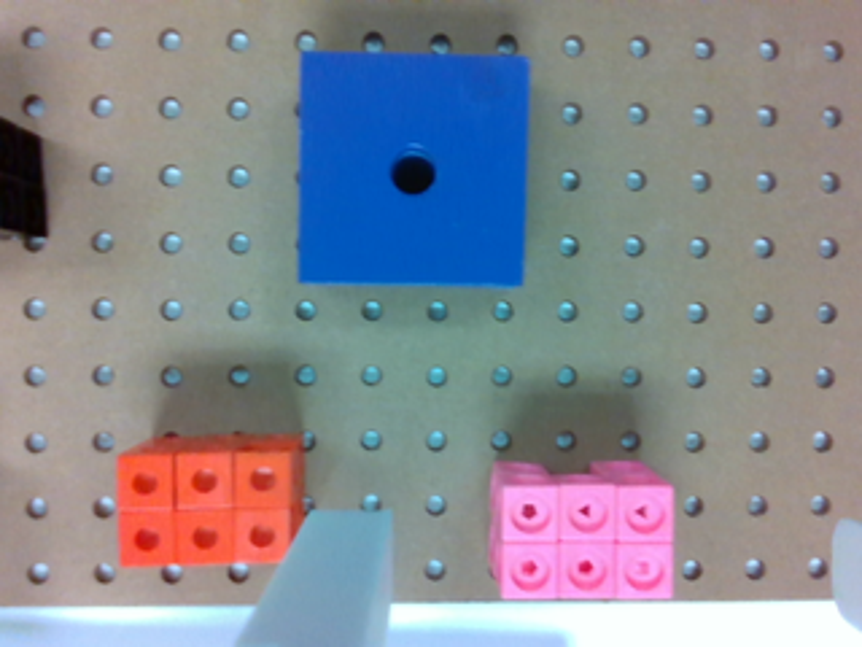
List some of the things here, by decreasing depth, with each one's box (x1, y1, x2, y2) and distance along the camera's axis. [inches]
- pink cube block: [590, 461, 657, 480]; 12.2 in
- pink cube block: [490, 461, 547, 510]; 12.1 in
- black block: [22, 186, 48, 237]; 11.9 in
- blue square block: [299, 51, 531, 286]; 11.9 in
- black block: [13, 129, 43, 186]; 11.8 in
- pink cube block: [560, 542, 617, 598]; 11.5 in
- pink cube block: [617, 545, 673, 598]; 11.4 in
- pink cube block: [493, 474, 558, 542]; 11.4 in
- pink cube block: [617, 477, 673, 542]; 11.3 in
- black block: [0, 119, 22, 178]; 11.3 in
- pink cube block: [555, 474, 617, 542]; 11.3 in
- pink cube block: [493, 545, 558, 598]; 11.3 in
- black block: [0, 175, 24, 232]; 11.3 in
- orange cube block: [234, 510, 294, 563]; 11.2 in
- orange cube block: [119, 510, 175, 566]; 11.2 in
- orange cube block: [234, 437, 304, 510]; 11.2 in
- orange cube block: [175, 448, 234, 510]; 11.2 in
- orange cube block: [116, 439, 175, 510]; 11.1 in
- orange cube block: [175, 510, 234, 566]; 11.1 in

